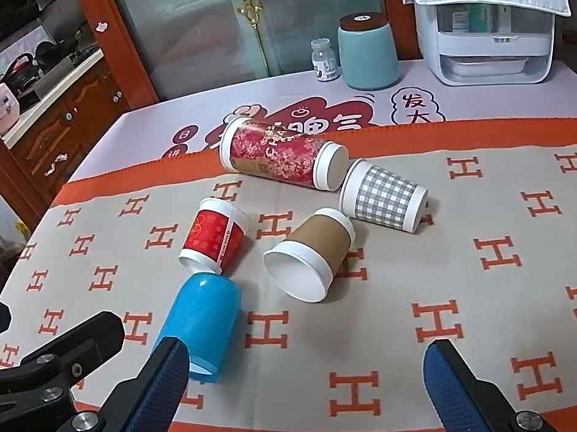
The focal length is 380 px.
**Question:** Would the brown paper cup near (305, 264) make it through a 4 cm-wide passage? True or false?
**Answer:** false

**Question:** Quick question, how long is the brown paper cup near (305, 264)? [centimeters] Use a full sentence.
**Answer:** The estimate for the length of the brown paper cup near (305, 264) is 10.4 cm.

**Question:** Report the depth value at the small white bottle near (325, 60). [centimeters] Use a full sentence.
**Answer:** Looking through the camera, the small white bottle near (325, 60) is about 71.4 cm away.

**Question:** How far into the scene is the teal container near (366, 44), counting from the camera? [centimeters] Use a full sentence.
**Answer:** From the lens, the teal container near (366, 44) is about 61.2 cm away.

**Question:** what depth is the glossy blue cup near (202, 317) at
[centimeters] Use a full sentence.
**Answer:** The z-distance from the camera to the glossy blue cup near (202, 317) is 35.7 cm.

